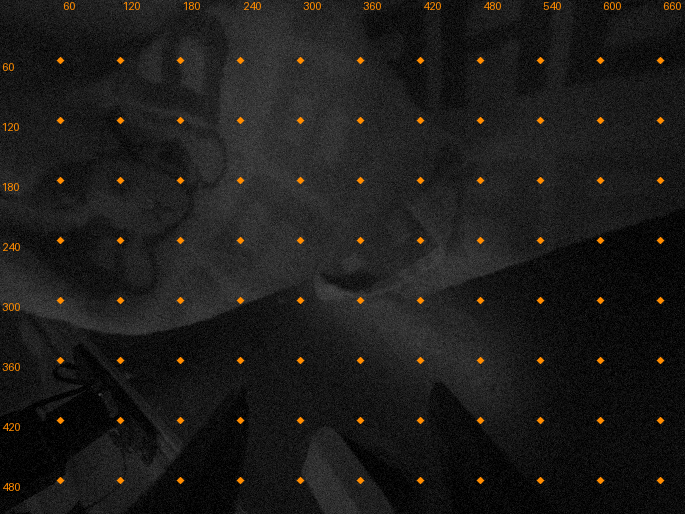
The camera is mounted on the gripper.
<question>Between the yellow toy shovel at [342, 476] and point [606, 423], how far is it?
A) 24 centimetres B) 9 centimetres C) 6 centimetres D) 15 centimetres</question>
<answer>D</answer>
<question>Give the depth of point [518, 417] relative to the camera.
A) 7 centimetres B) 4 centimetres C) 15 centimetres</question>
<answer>C</answer>
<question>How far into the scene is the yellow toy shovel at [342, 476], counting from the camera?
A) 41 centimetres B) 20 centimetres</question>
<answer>B</answer>
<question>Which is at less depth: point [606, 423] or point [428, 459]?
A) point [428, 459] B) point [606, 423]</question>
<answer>B</answer>
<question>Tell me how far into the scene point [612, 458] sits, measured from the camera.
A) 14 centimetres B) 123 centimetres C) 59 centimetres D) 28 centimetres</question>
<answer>A</answer>
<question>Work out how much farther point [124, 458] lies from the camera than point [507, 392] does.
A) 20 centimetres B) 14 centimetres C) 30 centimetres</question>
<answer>C</answer>
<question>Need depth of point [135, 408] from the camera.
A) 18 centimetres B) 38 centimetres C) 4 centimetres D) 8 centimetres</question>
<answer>B</answer>
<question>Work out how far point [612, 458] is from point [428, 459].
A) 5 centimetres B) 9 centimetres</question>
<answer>B</answer>
